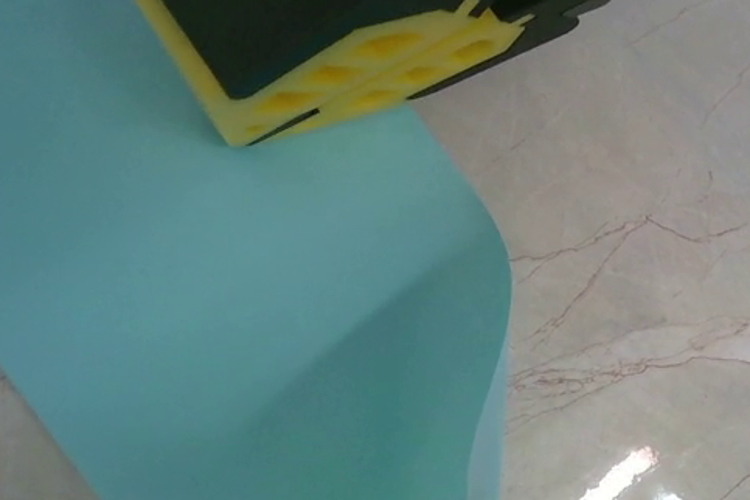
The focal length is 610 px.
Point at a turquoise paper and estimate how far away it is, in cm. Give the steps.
Pixel: (252, 336)
Opposite edges: (27, 397), (412, 114)
Apparent size = sqrt((412 - 27)^2 + (397 - 114)^2) = 478 px
Actual size: about 9.8 cm
Distance = focal length * actual size / apparent size = 610 * 9.8 / 478 = 12.5 cm
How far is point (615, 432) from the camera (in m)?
0.147
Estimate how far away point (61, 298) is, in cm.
11.6
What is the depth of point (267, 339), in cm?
12.7
